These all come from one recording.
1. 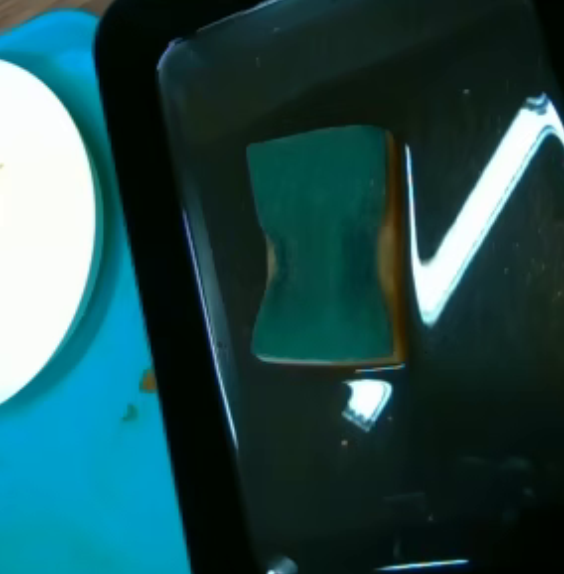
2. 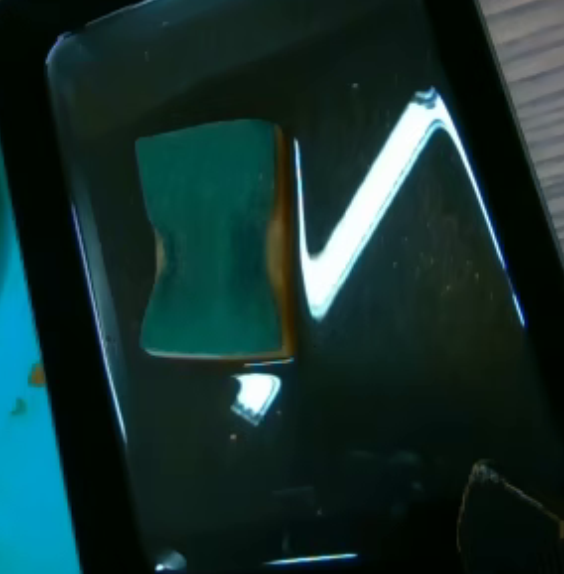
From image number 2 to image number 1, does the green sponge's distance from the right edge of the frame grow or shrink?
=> shrink
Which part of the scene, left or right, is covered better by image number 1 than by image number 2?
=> left
